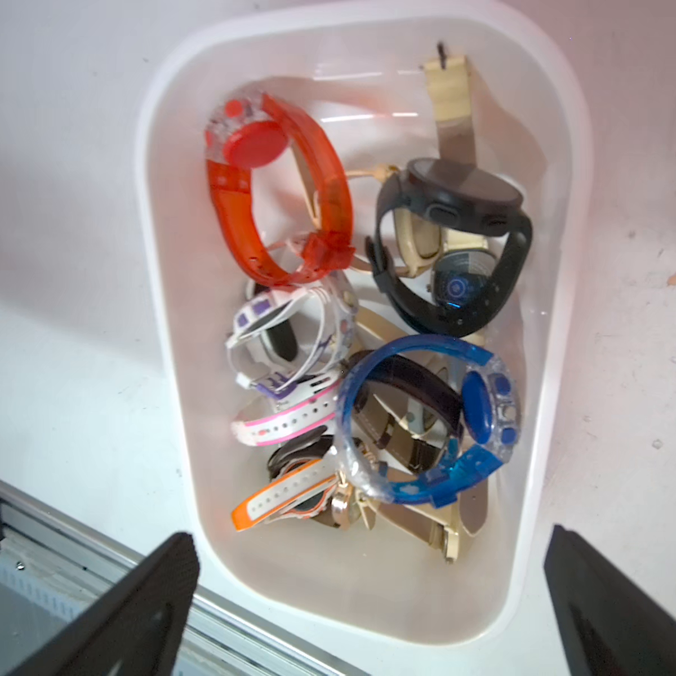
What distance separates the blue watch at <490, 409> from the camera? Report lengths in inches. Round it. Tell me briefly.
The blue watch at <490, 409> sits about 6 in away.

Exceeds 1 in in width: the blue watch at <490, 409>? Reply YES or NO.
YES.

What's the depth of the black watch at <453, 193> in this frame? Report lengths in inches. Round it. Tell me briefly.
Somewhere near 5 in.

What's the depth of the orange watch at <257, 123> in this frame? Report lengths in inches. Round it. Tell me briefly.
The depth is 6 in.

